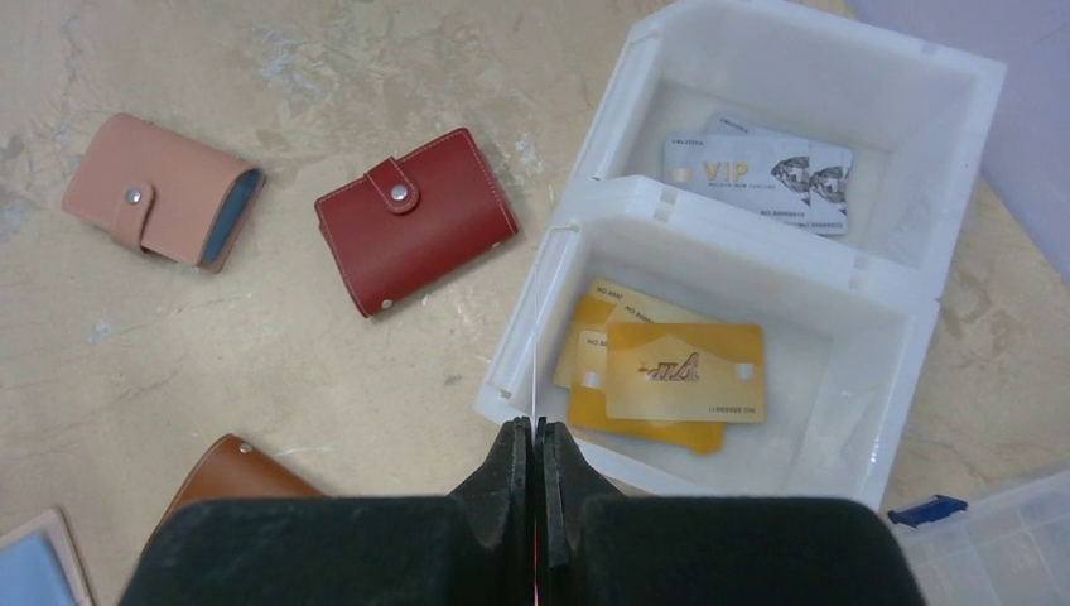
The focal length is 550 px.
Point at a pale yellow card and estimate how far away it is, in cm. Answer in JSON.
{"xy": [685, 369], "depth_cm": 30.4}
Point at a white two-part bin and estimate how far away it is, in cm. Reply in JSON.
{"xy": [837, 81], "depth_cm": 28.7}
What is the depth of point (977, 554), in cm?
24.5
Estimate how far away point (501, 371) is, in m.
0.277
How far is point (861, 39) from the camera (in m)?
0.261
